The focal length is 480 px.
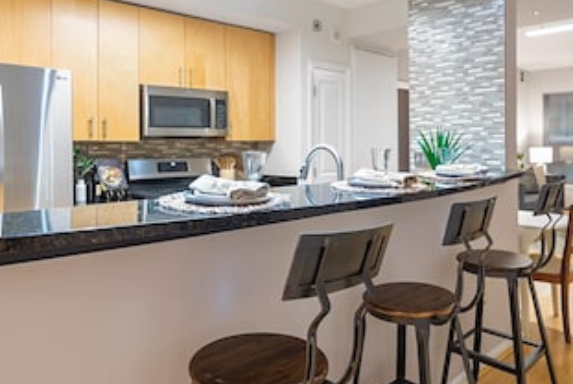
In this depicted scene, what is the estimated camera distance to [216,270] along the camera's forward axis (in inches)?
57.6

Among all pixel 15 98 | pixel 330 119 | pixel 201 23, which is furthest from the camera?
pixel 330 119

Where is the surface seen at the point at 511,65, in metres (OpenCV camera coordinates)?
(1.41, -0.79, 2.79)

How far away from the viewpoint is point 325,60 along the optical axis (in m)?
4.50

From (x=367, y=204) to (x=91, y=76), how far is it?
2.50 metres

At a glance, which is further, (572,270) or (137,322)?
(572,270)

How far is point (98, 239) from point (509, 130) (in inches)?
103

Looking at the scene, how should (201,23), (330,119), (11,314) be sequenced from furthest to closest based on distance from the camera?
(330,119) → (201,23) → (11,314)

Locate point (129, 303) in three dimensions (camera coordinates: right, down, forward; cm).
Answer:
(-39, 27, 130)

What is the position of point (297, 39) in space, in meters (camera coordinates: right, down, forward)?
(0.11, -1.42, 4.29)

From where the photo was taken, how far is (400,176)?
2.21m

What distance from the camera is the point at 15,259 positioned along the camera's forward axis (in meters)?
0.99

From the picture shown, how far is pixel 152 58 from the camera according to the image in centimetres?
365

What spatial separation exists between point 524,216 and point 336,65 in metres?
2.26

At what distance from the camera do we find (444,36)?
3039 millimetres

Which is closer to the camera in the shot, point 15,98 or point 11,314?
point 11,314

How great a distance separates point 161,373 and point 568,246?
253 centimetres

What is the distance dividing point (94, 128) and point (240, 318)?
7.73ft

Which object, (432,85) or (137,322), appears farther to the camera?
(432,85)

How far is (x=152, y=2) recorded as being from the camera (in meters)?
3.51

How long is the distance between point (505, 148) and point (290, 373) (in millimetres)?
2252

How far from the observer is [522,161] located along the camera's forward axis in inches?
304

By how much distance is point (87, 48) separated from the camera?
3.34 m
